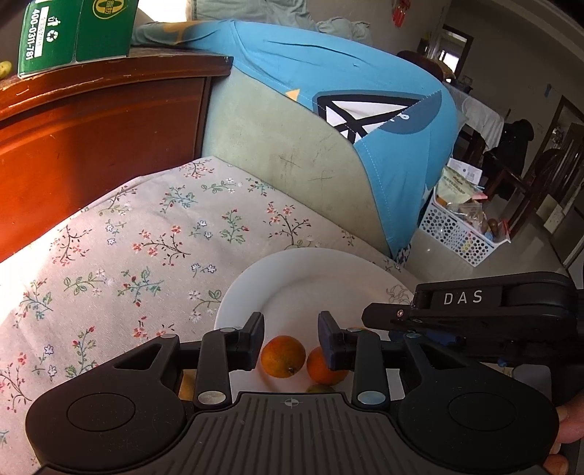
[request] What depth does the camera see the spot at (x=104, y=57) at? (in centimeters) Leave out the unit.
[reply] 15.6
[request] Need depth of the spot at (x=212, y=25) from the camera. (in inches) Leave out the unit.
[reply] 11.4
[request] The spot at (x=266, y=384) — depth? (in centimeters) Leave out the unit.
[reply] 17.6
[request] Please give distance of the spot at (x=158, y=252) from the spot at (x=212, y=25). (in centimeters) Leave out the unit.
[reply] 34.3
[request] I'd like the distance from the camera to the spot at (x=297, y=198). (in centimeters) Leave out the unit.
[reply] 35.1
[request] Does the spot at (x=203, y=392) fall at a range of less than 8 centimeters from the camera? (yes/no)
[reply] Yes.
